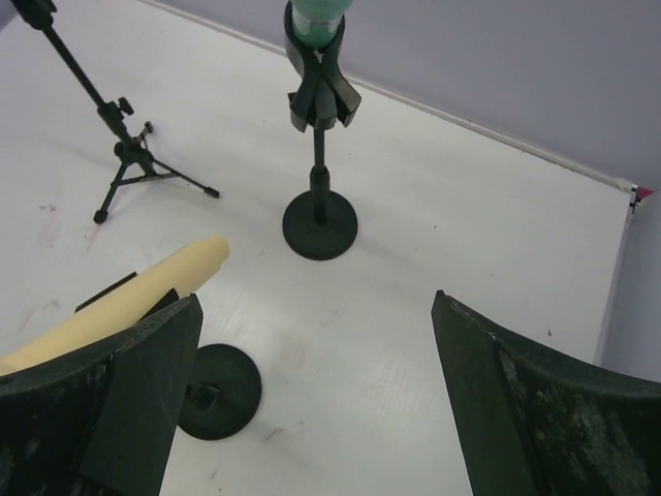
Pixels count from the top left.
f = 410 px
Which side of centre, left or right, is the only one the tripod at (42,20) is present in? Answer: left
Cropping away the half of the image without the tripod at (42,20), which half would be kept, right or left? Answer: left
